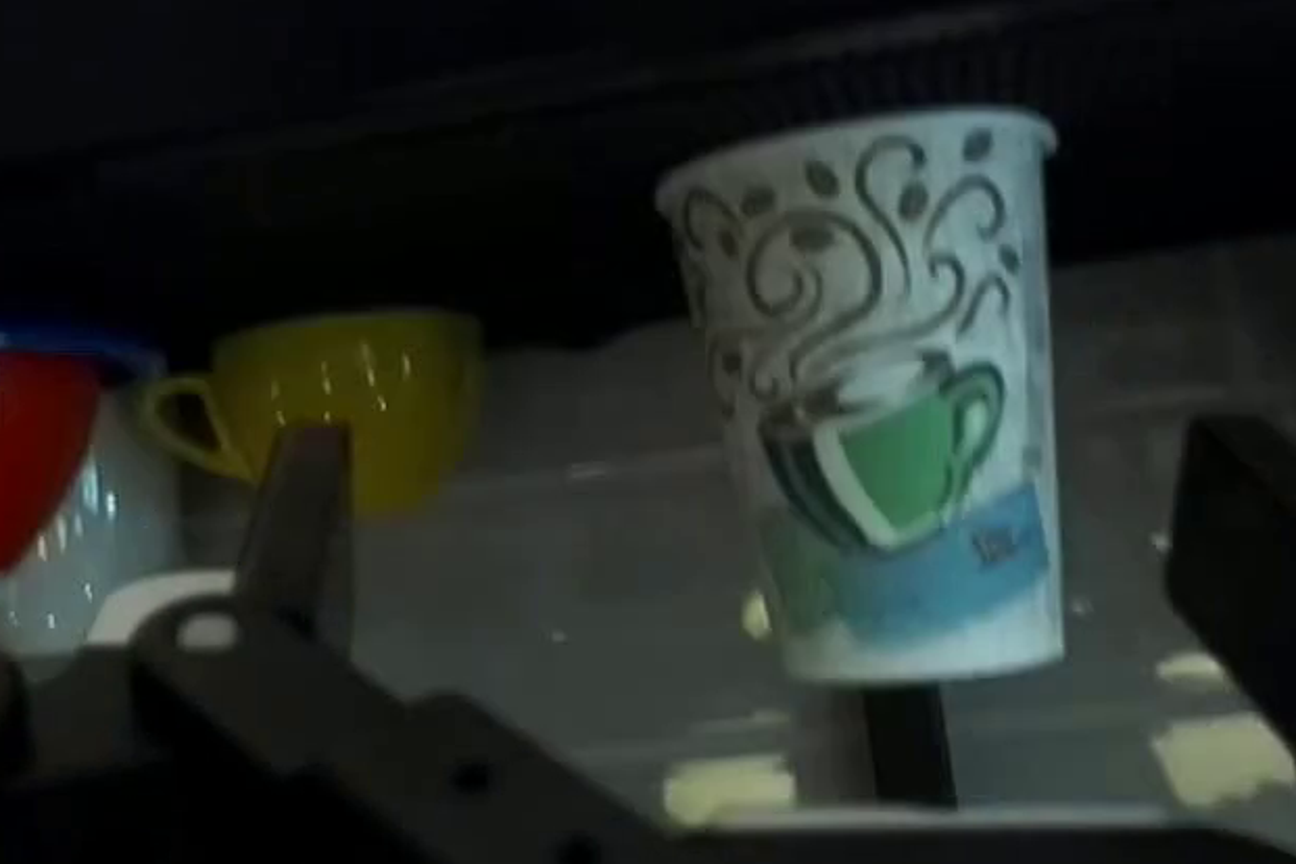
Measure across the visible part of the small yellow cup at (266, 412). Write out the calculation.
True size ≈ 11.3 cm
Opposite edges: (140, 412), (476, 412)
Size in the image = 476 − 140 = 336 px
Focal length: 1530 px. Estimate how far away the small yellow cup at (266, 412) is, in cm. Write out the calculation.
Distance = focal length × true size ÷ size in the image = 1530 × 11.3 ÷ 336 = 51.5 cm
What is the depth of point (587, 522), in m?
0.579
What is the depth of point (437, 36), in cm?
26.1
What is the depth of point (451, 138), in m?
0.282
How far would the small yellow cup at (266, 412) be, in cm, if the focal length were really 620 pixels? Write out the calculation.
Distance = focal length × true size ÷ size in the image = 620 × 11.3 ÷ 336 = 20.9 cm
